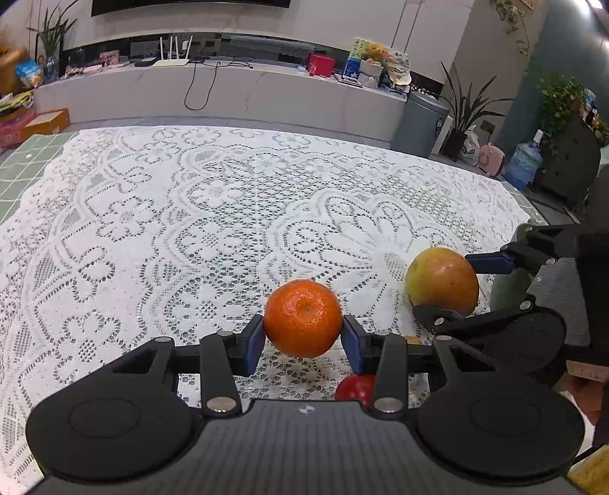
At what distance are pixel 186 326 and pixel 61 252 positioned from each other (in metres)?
0.151

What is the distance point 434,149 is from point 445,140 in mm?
164

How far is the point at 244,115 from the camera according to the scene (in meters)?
1.440

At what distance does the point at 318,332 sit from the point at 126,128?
0.458 metres

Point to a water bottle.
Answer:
[523,162]

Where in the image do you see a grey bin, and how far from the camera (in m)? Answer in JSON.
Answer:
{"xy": [418, 126], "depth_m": 1.401}

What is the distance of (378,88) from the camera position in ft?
4.980

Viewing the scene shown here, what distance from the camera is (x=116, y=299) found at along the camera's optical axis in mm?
180

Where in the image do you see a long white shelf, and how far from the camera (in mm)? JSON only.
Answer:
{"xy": [228, 91], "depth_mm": 1316}

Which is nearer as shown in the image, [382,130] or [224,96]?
[224,96]

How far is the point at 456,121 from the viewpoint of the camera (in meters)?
1.699

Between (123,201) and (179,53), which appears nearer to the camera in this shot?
(123,201)

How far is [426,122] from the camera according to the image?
136.0 cm

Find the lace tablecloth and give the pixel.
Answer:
(190, 228)

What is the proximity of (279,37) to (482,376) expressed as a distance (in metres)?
1.872

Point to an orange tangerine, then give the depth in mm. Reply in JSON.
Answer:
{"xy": [303, 318], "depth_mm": 132}

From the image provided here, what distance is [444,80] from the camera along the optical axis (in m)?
1.599

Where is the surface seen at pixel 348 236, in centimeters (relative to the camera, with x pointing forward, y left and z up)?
(28.8, -4.3, 1.9)

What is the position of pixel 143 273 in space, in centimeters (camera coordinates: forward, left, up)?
(20.2, 13.1, -1.5)

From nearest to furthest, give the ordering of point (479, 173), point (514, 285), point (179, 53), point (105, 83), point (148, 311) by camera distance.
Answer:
point (148, 311), point (514, 285), point (105, 83), point (179, 53), point (479, 173)

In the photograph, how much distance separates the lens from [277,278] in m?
0.231

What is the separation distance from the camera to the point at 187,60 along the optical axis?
1.231 m
